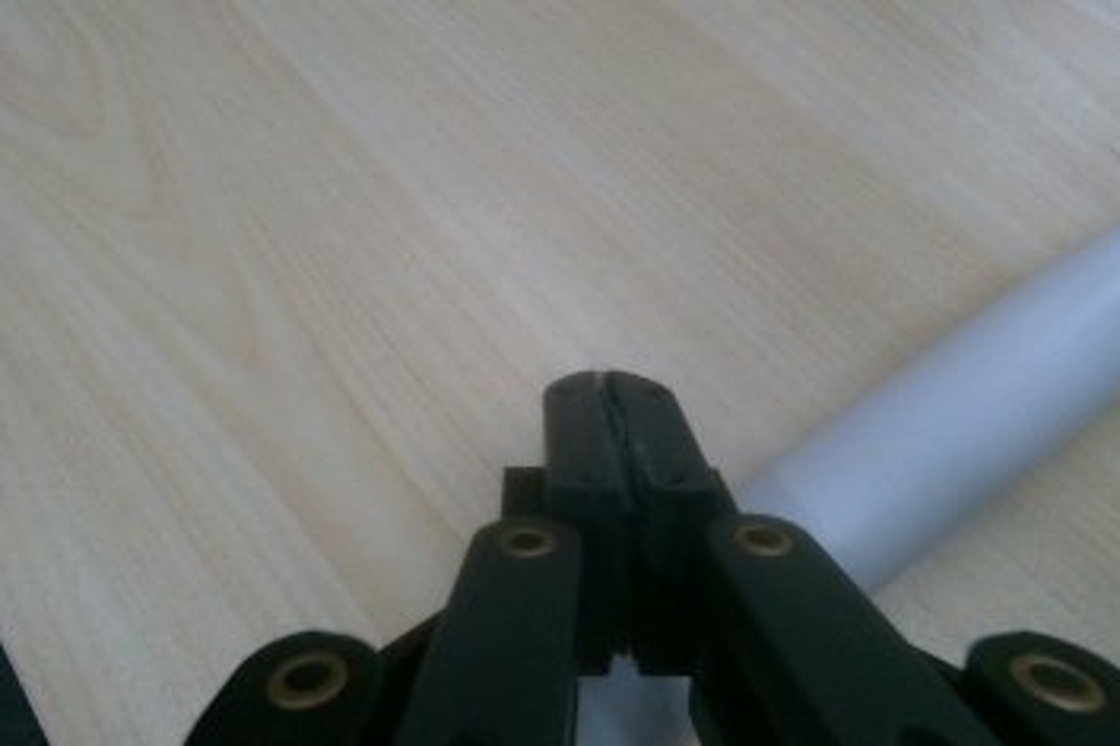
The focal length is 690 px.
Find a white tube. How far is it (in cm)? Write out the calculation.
Position in the image: (928, 449)
Endpoints: (962, 327), (1049, 448)
Span in pixels = √((1049 − 962)² + (448 − 327)²) = 149 px
Real span ≈ 2.6 cm
Distance from the camera = focal length × real span / span in pixels = 690 × 2.6 / 149 = 12.0 cm
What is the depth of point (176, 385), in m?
0.135
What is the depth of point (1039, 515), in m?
0.121
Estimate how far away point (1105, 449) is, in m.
0.125
